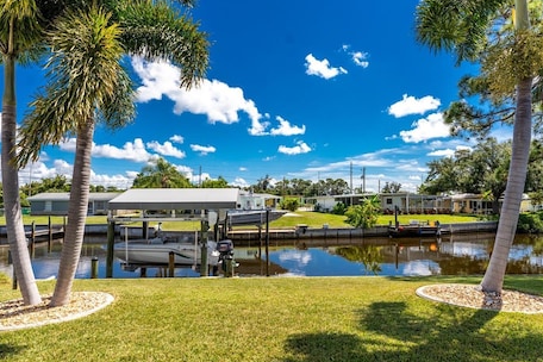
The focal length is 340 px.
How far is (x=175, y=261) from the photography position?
1379 cm

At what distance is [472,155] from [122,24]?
4542cm

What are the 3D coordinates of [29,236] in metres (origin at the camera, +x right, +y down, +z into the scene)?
(-17.94, 4.12, 24.48)

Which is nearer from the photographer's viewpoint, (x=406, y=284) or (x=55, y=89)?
(x=55, y=89)

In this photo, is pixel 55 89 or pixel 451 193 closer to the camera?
pixel 55 89

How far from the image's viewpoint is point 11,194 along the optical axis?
17.4 feet

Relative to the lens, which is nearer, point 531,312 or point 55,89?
point 55,89

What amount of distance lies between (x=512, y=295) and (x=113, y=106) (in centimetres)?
847

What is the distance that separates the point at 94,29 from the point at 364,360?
17.7 ft

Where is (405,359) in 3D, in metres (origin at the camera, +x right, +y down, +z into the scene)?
(1.48, 1.97, 3.70)

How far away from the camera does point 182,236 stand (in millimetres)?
14835

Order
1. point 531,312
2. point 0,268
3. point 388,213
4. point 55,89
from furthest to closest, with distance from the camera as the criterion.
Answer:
point 388,213, point 0,268, point 531,312, point 55,89

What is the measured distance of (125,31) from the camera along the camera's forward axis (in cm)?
576

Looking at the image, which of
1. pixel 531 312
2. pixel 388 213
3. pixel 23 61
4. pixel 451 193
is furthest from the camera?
pixel 451 193

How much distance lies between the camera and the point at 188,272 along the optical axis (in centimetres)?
1448

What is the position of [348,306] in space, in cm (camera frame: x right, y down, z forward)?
(129, 213, 565)

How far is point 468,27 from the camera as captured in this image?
7232 mm

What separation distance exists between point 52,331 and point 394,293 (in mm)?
5712

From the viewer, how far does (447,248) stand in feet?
75.0

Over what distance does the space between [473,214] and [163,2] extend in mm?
45316

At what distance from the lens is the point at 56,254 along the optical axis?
19898 millimetres

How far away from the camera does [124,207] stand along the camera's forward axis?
1057 centimetres

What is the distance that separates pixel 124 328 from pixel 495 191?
1549 inches
